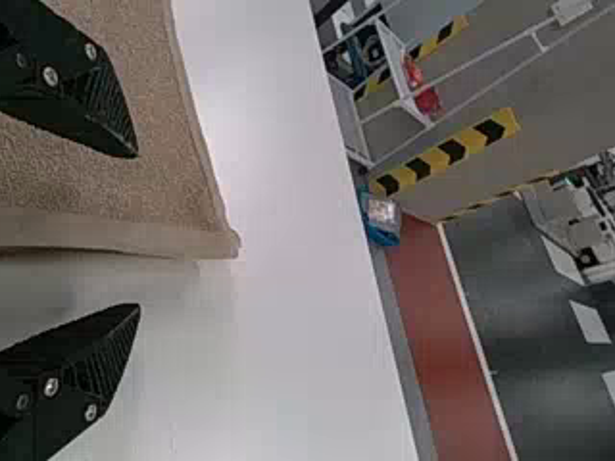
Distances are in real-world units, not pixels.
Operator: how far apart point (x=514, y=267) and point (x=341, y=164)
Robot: 436 cm.
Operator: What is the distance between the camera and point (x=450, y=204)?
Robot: 261 cm.
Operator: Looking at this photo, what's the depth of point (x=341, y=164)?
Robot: 44 cm.
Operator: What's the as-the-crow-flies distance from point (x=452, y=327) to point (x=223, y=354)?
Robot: 268 cm.
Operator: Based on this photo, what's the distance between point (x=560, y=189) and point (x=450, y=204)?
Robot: 448 cm.
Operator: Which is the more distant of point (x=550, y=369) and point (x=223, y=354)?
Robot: Point (x=550, y=369).
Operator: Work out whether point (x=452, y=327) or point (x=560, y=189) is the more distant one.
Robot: Point (x=560, y=189).
